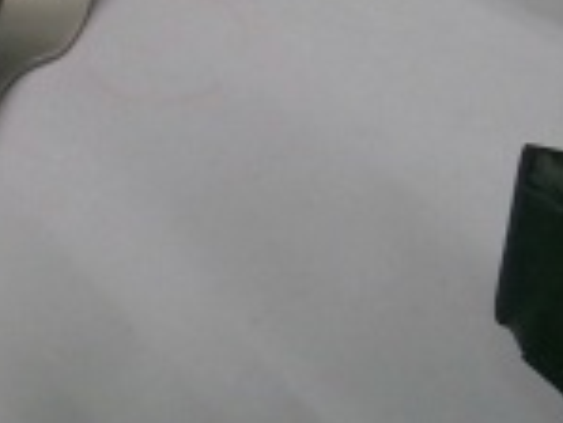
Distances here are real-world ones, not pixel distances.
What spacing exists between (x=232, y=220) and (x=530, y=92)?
69 mm

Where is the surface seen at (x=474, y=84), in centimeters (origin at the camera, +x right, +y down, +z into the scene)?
(4.0, -2.7, 18.3)

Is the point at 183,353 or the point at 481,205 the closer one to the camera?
the point at 183,353

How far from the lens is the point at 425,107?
17.8 cm

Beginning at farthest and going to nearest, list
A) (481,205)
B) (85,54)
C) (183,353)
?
(85,54), (481,205), (183,353)

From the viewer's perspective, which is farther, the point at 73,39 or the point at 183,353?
the point at 73,39

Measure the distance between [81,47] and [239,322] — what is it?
81 millimetres

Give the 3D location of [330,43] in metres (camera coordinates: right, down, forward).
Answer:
(0.011, -0.038, 0.190)

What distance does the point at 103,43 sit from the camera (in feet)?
0.620

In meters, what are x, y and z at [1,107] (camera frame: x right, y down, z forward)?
(-0.062, -0.023, 0.176)

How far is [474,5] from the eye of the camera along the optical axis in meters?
0.198

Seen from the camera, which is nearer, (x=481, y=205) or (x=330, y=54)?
(x=481, y=205)

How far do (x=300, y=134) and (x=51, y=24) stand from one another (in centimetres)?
6.6

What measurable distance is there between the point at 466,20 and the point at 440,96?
2.5cm

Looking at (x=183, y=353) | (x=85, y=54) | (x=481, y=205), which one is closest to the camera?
(x=183, y=353)

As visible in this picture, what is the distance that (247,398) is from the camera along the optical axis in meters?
0.140

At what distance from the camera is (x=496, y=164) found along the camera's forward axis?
0.559ft

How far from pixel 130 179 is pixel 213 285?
3.0cm

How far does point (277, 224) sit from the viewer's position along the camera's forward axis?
160 millimetres

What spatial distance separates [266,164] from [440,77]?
4.4 cm

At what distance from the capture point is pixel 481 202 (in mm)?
165

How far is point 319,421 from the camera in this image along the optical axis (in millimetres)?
139

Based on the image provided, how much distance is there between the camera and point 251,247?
157mm
